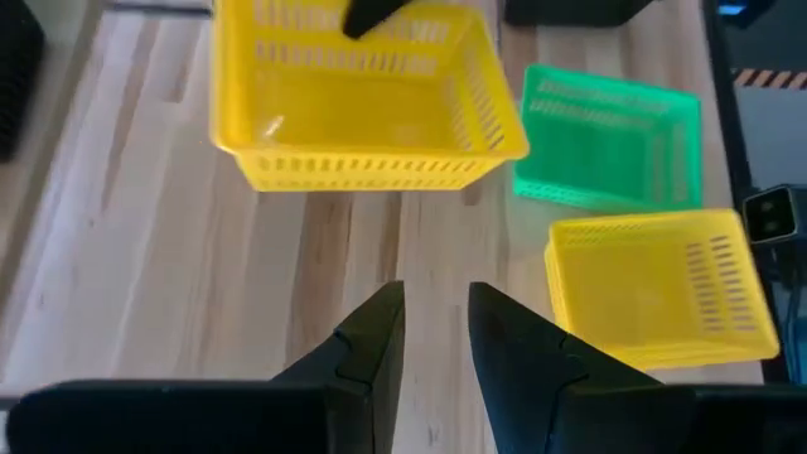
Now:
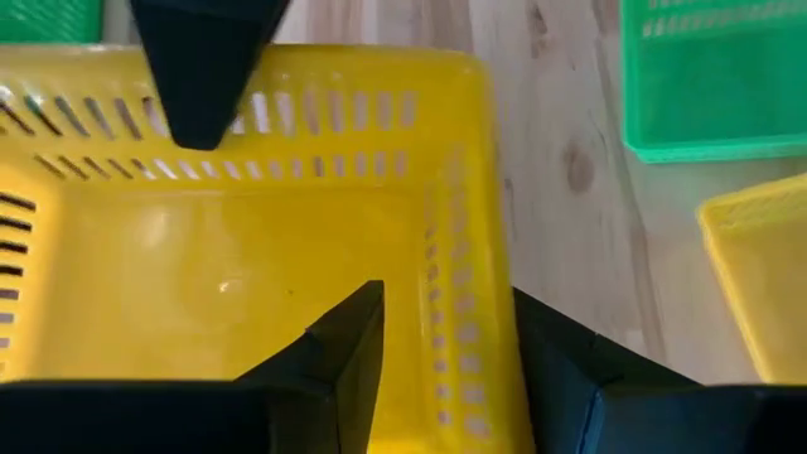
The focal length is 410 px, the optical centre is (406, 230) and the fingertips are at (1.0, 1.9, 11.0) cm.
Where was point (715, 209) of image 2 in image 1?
[560, 229]
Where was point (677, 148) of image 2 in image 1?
[543, 184]
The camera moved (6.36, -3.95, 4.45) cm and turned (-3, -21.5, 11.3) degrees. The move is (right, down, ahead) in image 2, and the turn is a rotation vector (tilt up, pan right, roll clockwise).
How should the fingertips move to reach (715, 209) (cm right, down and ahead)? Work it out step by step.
Match in image 1: (560, 229)
Lens distortion: small
Corrected for the turn = (560, 229) rotated by (3, 21.5, -11.3) degrees = (769, 148)
Parallax in y = 148 − 209 = -61 px
Pixels from centre = 148 − 230 = -82 px
Depth = (focal length × move down − pixels from centre × move ahead) ÷ parallax = (410 × (-3.95) − (-82) × 4.45) ÷ (-61) = (-1619.5 − (-364.9)) ÷ (-61) = -1254.6 ÷ (-61) = 20.6 cm
Right of the camera ≈ 15.7 cm
Down from the camera ≈ -1.1 cm
Offset = (right, down, depth) − fingertips = (15.7, -1.1, 20.6) − (1.0, 1.9, 11.0) = (14.7, -3.0, 9.6) cm
Would the fingertips close on that exact spot? no
